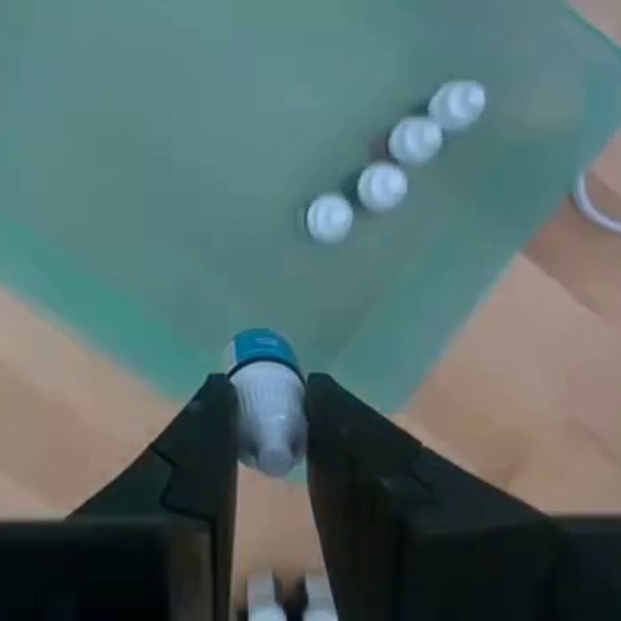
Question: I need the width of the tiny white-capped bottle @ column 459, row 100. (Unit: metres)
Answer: 0.022 m.

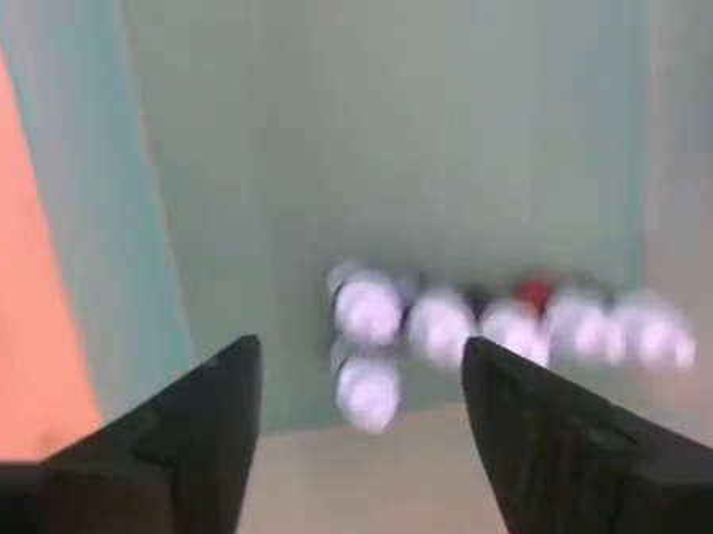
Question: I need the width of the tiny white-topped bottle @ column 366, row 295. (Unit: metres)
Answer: 0.020 m.

